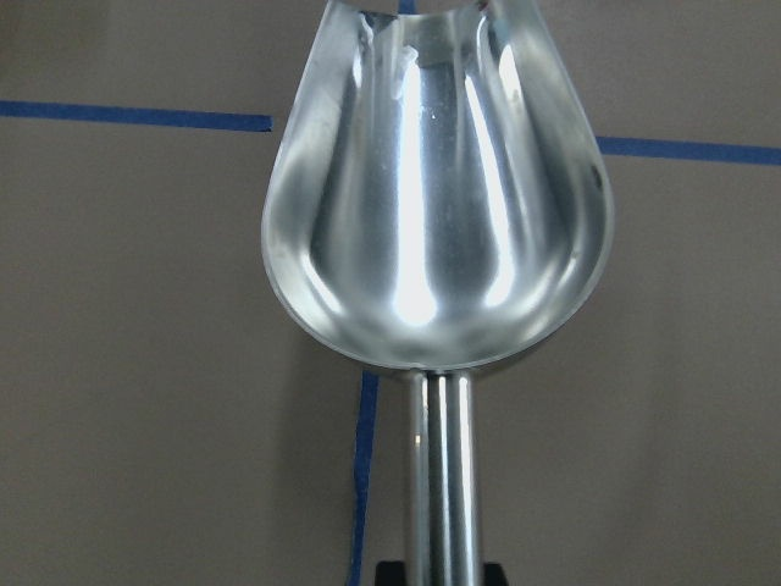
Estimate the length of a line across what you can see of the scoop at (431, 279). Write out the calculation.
Real span ~ 10.2 cm
Endpoints: (262, 225), (563, 322)
Span in pixels = sqrt((563 - 262)**2 + (322 - 225)**2) = 316 px
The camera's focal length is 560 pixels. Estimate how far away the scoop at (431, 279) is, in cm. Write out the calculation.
Distance = focal length * real span / span in pixels = 560 * 10.2 / 316 = 18.1 cm
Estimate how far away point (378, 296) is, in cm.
18.5
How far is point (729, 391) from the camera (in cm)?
30.1
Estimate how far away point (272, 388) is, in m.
0.32
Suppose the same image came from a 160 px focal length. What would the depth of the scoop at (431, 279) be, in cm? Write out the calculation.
Distance = focal length * real span / span in pixels = 160 * 10.2 / 316 = 5.2 cm
